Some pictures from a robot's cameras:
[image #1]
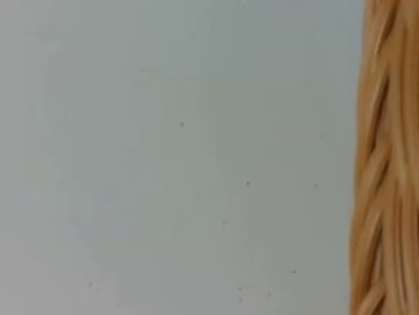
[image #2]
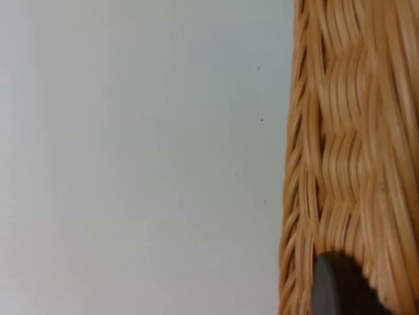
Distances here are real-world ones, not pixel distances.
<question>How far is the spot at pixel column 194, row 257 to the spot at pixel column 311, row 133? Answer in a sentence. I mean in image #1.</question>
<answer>The spot at pixel column 311, row 133 lies at a distance from the spot at pixel column 194, row 257 of about 5.5 cm.</answer>
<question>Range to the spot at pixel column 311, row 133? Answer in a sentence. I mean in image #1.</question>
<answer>The spot at pixel column 311, row 133 has a depth from the camera of 27.5 cm.</answer>
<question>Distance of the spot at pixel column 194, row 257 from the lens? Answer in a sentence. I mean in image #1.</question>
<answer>The spot at pixel column 194, row 257 has a depth from the camera of 25.7 cm.</answer>
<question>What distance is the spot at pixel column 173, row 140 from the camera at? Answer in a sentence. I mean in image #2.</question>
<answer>From where the picture was taken, the spot at pixel column 173, row 140 is about 27.1 cm away.</answer>
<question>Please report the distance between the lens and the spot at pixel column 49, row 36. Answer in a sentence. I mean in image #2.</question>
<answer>Looking through the camera, the spot at pixel column 49, row 36 is about 26.5 cm away.</answer>
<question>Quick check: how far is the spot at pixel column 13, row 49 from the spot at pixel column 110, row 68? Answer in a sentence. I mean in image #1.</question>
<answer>The distance separating the spot at pixel column 13, row 49 and the spot at pixel column 110, row 68 is roughly 2.8 cm.</answer>
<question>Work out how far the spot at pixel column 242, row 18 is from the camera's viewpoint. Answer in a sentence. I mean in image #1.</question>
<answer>Looking through the camera, the spot at pixel column 242, row 18 is about 27.8 cm away.</answer>
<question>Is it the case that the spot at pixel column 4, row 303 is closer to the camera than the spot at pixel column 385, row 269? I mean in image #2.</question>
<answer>no</answer>
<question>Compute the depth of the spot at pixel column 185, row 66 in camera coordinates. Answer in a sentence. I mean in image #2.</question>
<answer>The depth of the spot at pixel column 185, row 66 is 28.6 cm.</answer>
